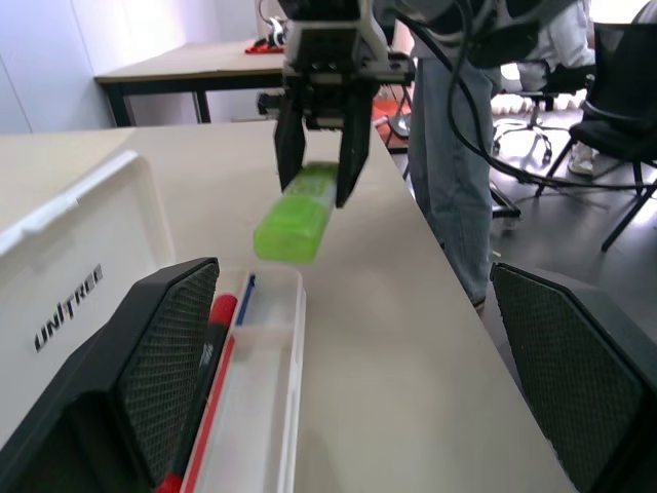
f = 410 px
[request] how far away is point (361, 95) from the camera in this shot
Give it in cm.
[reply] 24.1 cm
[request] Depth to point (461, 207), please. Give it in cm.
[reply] 107.3 cm
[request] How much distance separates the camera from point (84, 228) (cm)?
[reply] 16.5 cm
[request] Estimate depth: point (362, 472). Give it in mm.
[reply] 166 mm
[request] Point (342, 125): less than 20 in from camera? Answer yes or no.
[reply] yes
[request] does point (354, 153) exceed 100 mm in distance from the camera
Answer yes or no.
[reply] yes
